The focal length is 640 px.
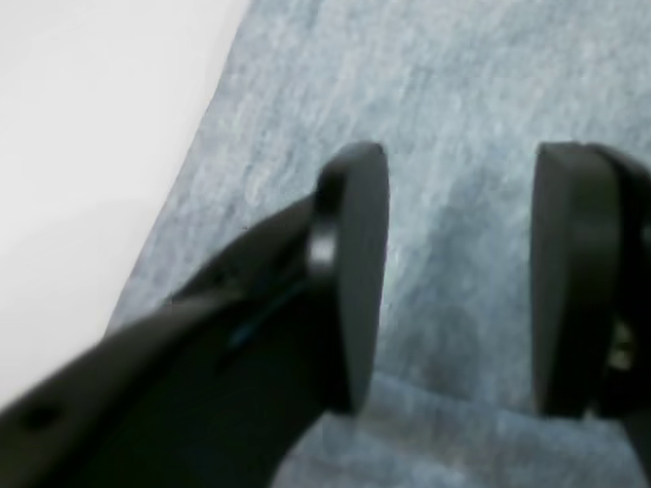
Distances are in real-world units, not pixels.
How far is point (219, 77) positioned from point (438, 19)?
0.240 feet

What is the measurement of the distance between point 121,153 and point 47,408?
142 mm

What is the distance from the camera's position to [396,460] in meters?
0.211

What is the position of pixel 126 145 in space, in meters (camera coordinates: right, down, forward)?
(-0.055, -0.029, 0.203)

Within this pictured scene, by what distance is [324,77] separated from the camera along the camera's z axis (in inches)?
8.18

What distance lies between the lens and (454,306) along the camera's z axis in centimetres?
21.3

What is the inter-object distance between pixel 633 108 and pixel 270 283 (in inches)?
7.27

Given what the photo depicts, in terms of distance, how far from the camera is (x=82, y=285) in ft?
0.665

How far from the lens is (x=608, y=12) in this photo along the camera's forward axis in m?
0.216

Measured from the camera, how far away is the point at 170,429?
2.94 inches

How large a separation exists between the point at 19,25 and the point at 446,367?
16.1 centimetres

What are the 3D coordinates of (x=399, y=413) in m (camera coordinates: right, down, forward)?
(0.025, 0.055, 0.211)

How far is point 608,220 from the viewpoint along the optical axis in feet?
0.262

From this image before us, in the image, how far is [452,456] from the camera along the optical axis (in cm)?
21.3

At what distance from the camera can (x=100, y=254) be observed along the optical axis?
0.667 feet

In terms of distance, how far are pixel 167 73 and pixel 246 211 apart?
4.6 centimetres

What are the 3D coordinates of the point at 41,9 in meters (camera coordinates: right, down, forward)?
(-0.077, -0.066, 0.201)
